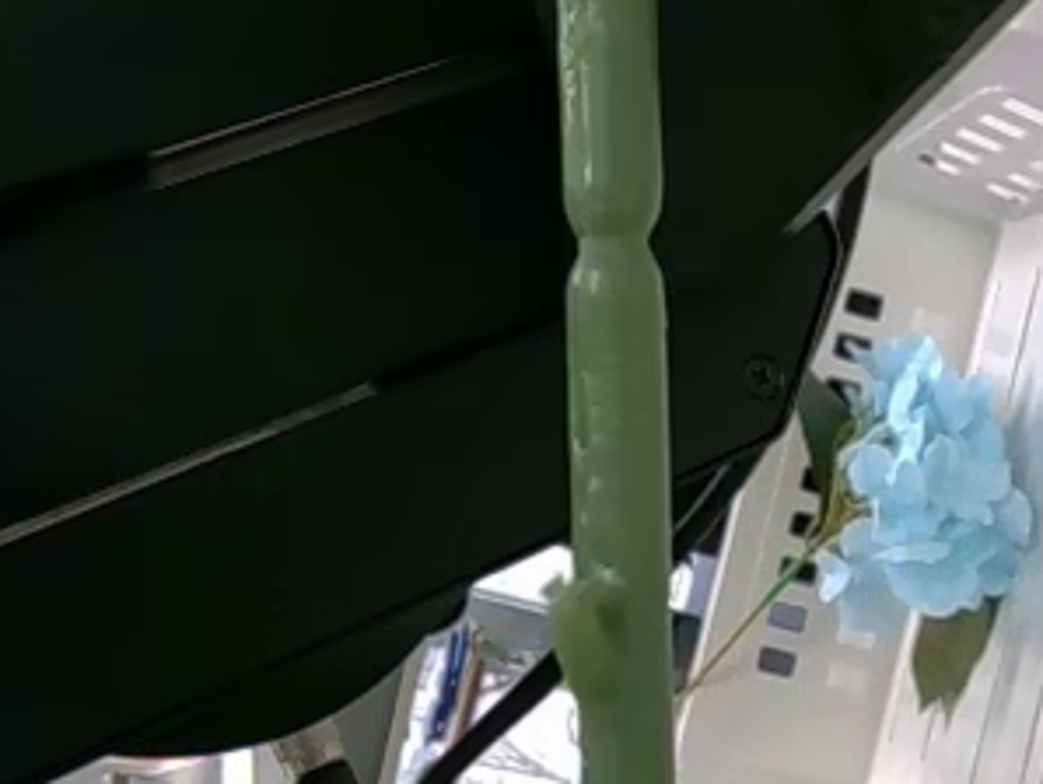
Prompt: Say the blue hydrangea is blown leftward. Does it drift toward the middle or the edge of the image?
Response: The middle

Prompt: Which has less clearance from the photo's bottom edge, the leaf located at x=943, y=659 or the blue hydrangea?
Response: The leaf

